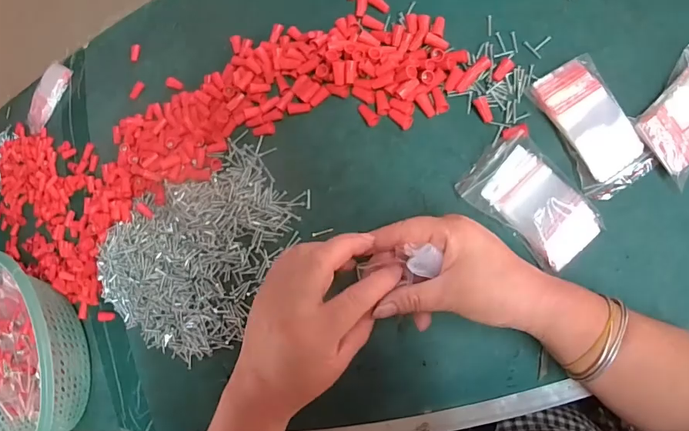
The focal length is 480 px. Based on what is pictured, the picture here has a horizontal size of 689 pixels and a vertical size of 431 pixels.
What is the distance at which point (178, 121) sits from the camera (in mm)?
500

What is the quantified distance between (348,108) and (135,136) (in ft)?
0.866

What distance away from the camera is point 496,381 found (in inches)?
14.16

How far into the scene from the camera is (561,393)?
339 millimetres

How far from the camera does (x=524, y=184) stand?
0.364 metres

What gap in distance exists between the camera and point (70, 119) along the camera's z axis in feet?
1.934

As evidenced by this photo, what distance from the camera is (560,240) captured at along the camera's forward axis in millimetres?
346

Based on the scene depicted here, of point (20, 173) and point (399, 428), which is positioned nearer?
point (399, 428)

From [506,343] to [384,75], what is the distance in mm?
253

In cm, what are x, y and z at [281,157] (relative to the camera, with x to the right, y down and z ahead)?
(-6.1, -5.6, 45.5)

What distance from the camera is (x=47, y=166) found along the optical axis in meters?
0.577

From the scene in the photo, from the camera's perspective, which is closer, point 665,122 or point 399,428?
point 665,122

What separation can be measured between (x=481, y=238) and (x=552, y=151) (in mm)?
124

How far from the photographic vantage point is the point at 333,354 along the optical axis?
299 mm

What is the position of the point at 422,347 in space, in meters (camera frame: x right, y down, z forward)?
(0.065, 0.110, 0.380)

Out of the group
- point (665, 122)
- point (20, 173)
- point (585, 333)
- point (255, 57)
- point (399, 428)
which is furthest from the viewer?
point (20, 173)

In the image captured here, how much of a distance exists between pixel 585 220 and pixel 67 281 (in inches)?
22.37

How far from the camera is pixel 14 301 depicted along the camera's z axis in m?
0.476

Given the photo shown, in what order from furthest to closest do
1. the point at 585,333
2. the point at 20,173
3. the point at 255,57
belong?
the point at 20,173 → the point at 255,57 → the point at 585,333

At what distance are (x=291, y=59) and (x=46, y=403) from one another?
44.3 centimetres

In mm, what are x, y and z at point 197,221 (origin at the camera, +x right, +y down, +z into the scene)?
(-147, 7, 459)

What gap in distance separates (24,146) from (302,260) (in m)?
0.579
